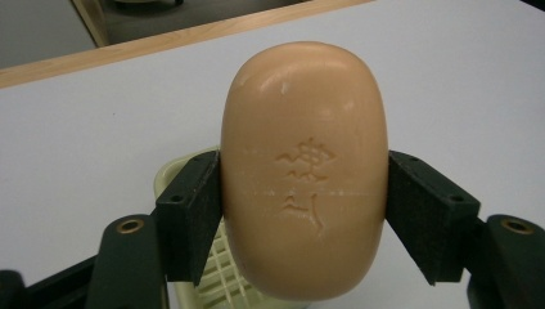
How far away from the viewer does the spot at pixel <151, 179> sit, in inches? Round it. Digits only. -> 9
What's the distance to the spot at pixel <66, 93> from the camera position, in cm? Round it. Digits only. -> 30
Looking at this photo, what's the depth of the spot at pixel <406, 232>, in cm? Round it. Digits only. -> 8
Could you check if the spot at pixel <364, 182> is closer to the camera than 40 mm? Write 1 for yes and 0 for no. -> 0
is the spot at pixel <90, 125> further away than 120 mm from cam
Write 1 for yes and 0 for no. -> 1
